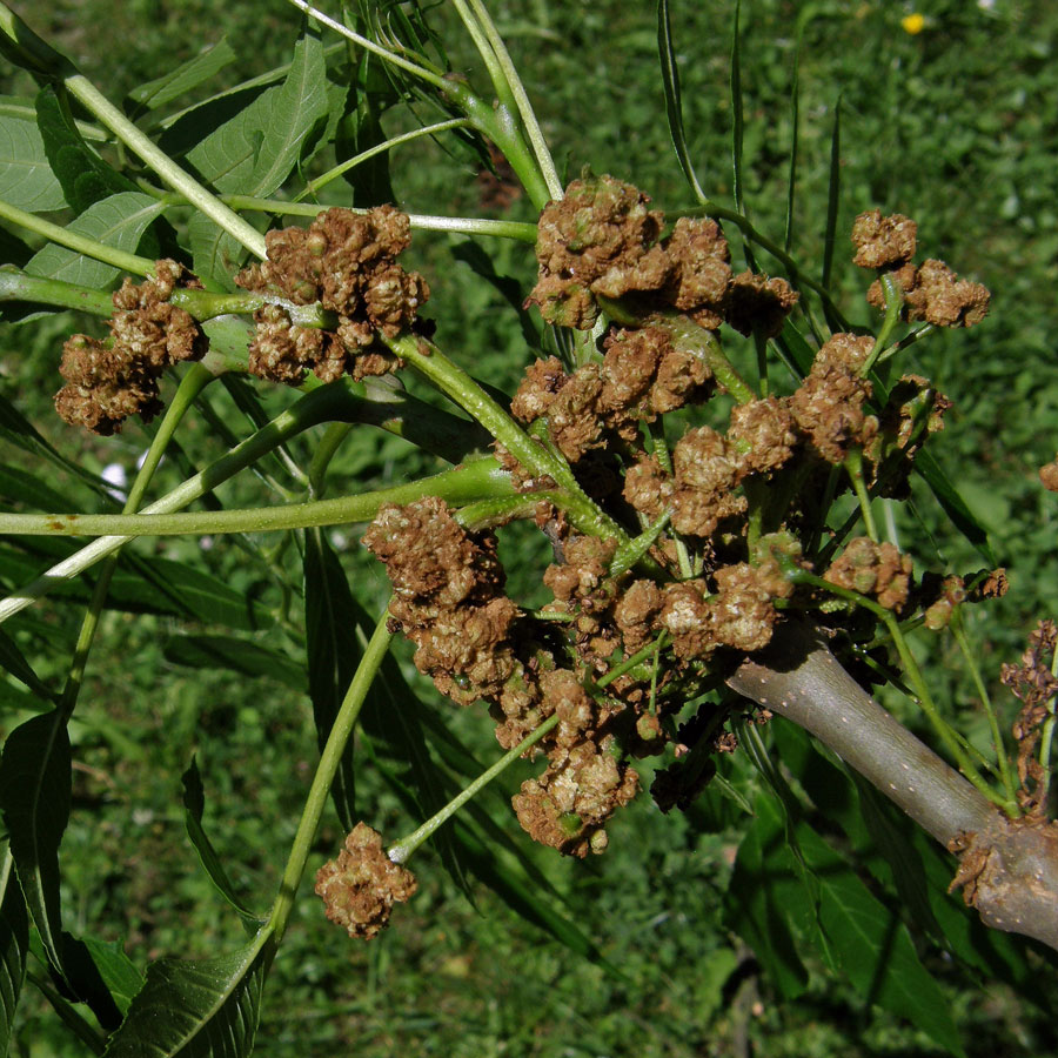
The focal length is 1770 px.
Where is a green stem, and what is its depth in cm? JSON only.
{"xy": [329, 774], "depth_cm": 24.8}
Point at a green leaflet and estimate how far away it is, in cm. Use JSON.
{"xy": [38, 817], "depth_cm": 25.6}
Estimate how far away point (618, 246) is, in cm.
23.2
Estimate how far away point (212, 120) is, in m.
0.304
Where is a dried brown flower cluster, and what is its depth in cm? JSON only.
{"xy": [645, 263], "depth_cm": 23.1}
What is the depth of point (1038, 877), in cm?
21.7
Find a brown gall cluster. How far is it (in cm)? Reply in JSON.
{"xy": [517, 664], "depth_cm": 23.8}
